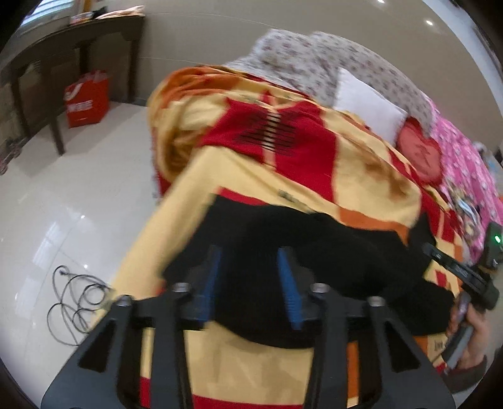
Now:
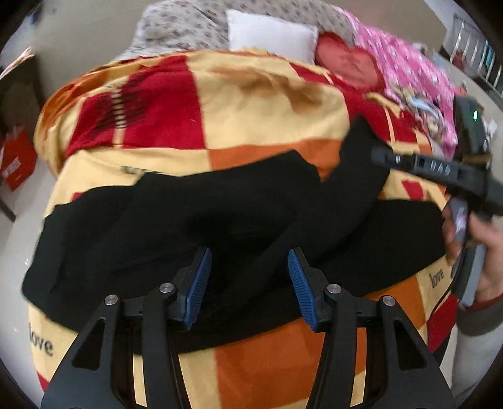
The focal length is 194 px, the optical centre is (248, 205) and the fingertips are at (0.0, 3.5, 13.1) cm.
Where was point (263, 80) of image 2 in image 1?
[379, 165]
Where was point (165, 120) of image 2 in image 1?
[307, 163]
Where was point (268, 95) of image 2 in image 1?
[378, 178]
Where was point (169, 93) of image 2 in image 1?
[317, 143]
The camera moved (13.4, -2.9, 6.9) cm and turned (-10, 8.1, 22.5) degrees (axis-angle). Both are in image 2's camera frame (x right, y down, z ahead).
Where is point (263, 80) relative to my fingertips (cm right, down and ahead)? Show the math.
Same point in image 1: (379, 165)
Lens distortion: too large to triangulate
Depth ≈ 25.1 cm
Right of the camera ≈ 2.2 cm
Down from the camera ≈ -19.1 cm
Offset = (right, down, depth) - fingertips = (2.2, -19.1, 25.1) - (0.0, 3.5, 13.1) = (2.2, -22.6, 12.0) cm
If I closed now, would that point be between the fingertips? no
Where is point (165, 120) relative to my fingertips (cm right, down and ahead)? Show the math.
Same point in image 1: (307, 163)
Lens distortion: too large to triangulate
Depth ≈ 24.3 cm
Right of the camera ≈ -12.1 cm
Down from the camera ≈ -12.4 cm
Offset = (right, down, depth) - fingertips = (-12.1, -12.4, 24.3) - (0.0, 3.5, 13.1) = (-12.1, -15.9, 11.2) cm
If I closed now, would that point be between the fingertips? no
